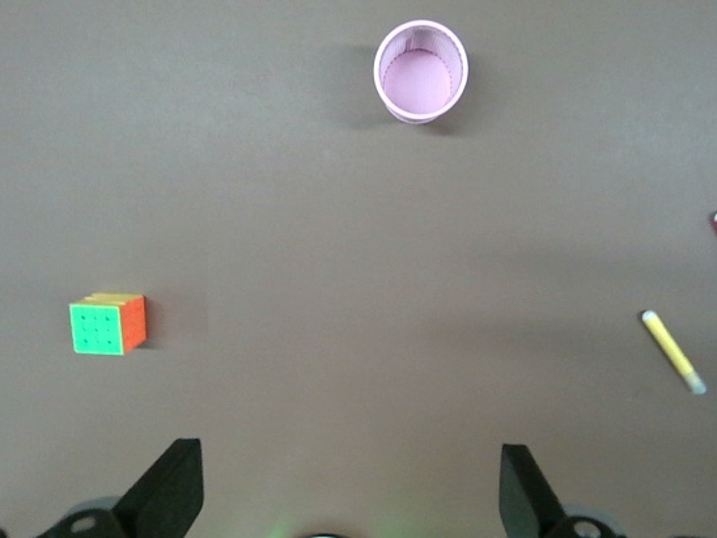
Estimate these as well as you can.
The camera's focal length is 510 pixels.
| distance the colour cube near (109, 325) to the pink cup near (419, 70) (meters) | 0.46 |
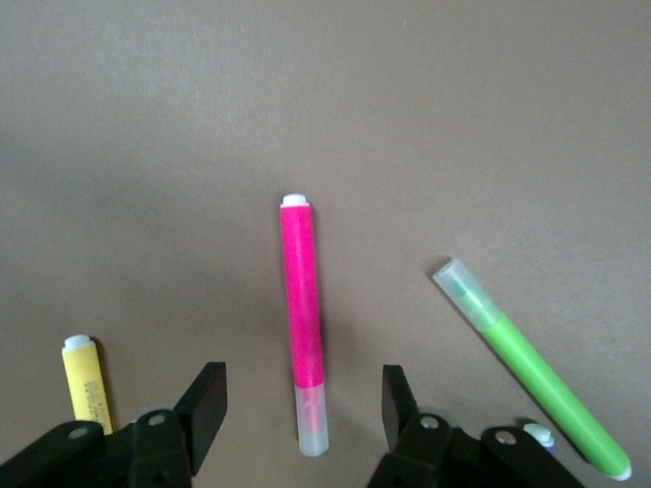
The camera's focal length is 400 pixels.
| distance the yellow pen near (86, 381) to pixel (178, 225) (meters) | 0.10 |
